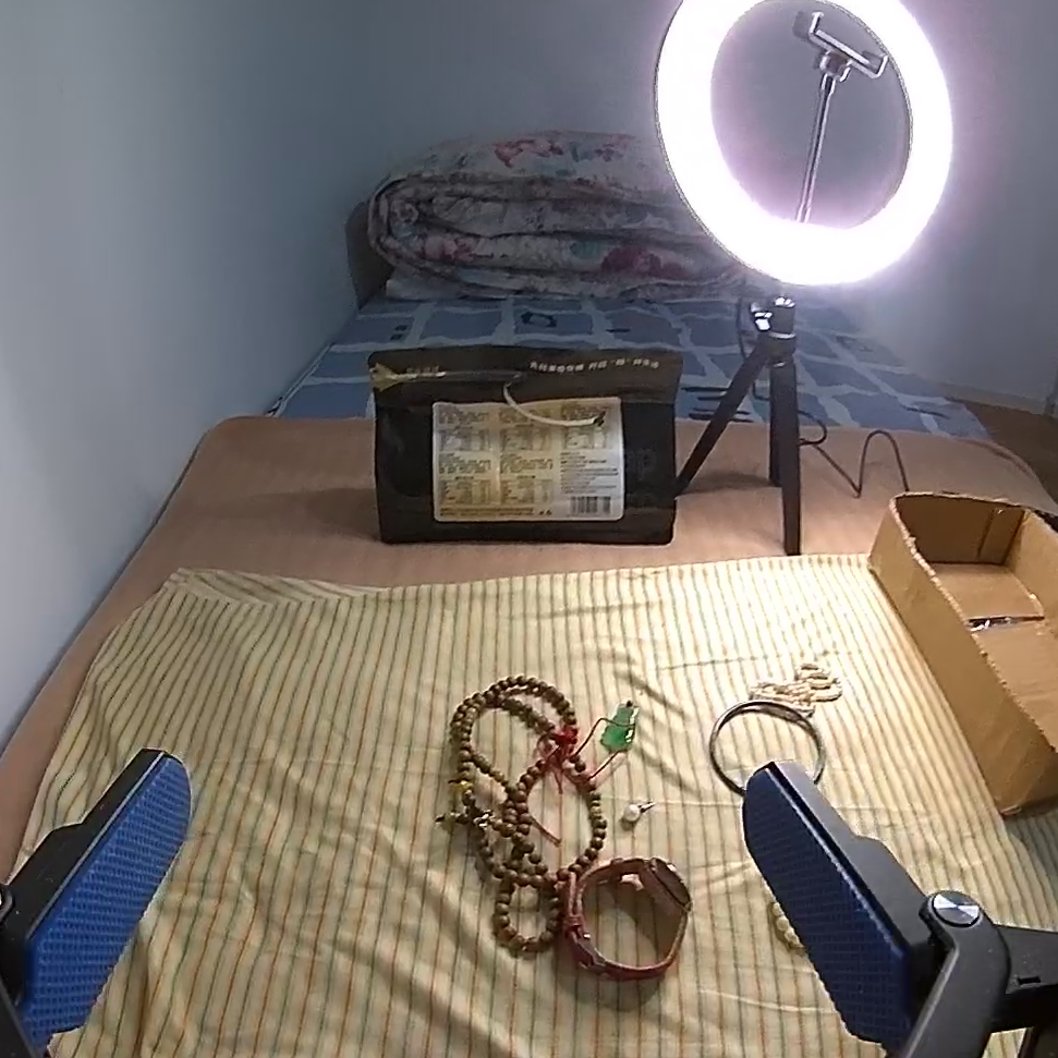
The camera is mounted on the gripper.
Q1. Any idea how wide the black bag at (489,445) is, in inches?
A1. Around 5.7 in across.

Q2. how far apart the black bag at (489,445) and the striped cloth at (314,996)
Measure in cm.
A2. Just about 39.4 cm.

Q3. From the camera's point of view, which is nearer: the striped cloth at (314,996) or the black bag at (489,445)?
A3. The striped cloth is closer to the camera.

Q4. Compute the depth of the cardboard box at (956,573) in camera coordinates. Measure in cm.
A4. Its depth is about 44.5 cm.

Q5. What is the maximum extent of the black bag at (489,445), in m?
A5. around 0.232 m

